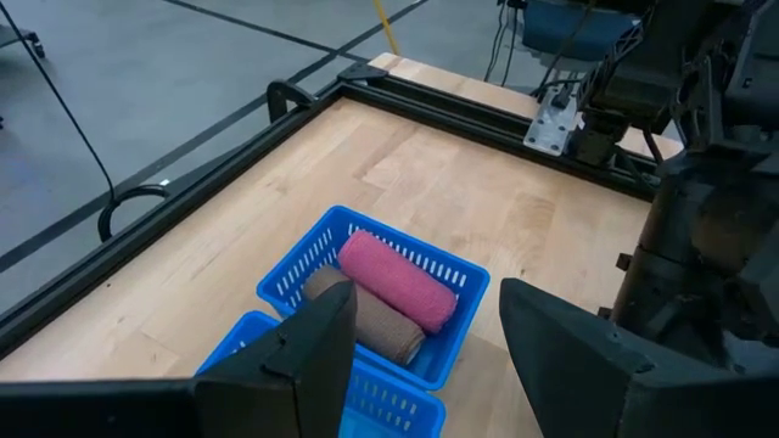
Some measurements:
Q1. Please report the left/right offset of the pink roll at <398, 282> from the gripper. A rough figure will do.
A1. Roughly 6 millimeters to the left.

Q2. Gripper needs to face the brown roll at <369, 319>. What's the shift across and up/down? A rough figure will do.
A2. 28 millimeters to the left and 115 millimeters down in the gripper's own frame.

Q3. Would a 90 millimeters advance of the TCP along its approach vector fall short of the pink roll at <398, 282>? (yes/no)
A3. yes

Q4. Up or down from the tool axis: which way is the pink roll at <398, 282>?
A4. For pointing at the pink roll at <398, 282>, the required vertical shift in gripper coordinates is down.

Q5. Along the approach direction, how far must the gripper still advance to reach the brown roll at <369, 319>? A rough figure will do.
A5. 160 millimeters in the pointing direction.

